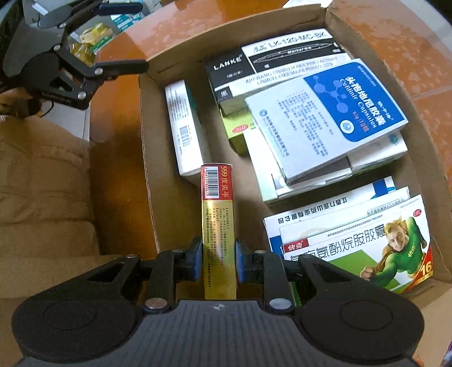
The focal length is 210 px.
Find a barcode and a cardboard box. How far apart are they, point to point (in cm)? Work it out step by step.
Barcode: pixel (211, 172), depth ≈ 14.2 cm
Cardboard box: pixel (319, 116), depth ≈ 12.7 cm
Difference across the image ≈ 8.4 cm
Depth difference = 14.2 − 12.7 = 1.5 cm
Distance = √(difference across the image² + depth difference²) = √(8.4² + 1.5²) = 8.5 cm
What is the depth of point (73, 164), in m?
0.290
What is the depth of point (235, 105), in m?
0.184
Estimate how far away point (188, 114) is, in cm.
19.9
